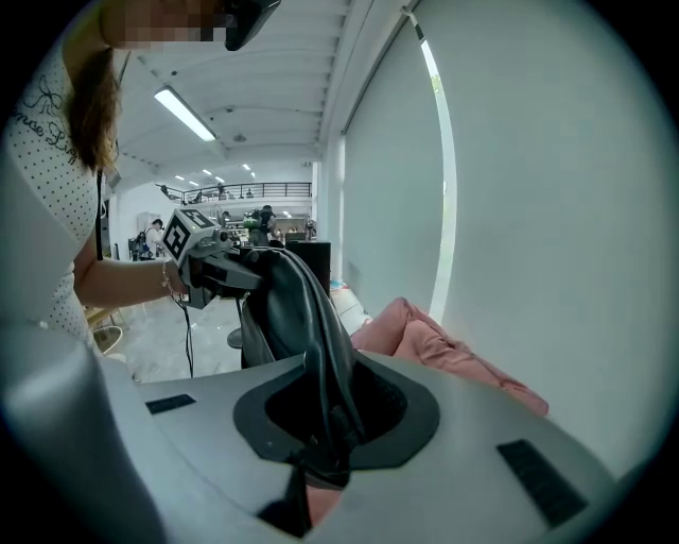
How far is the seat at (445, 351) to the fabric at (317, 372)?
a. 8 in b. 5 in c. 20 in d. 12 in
c
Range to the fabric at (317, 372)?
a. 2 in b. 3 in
b
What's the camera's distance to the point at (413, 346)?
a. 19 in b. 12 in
a
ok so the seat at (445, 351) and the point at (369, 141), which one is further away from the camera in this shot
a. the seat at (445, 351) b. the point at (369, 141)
b
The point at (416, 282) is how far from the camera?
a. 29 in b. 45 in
a
